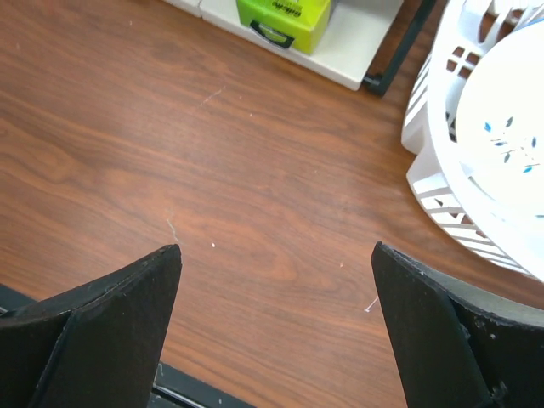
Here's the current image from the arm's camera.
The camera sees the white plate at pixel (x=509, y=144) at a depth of 370 mm.
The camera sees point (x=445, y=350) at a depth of 84 mm.
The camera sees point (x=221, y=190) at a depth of 432 mm.
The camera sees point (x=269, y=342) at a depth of 418 mm.
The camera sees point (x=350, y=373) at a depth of 412 mm.
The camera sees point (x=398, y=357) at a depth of 119 mm.
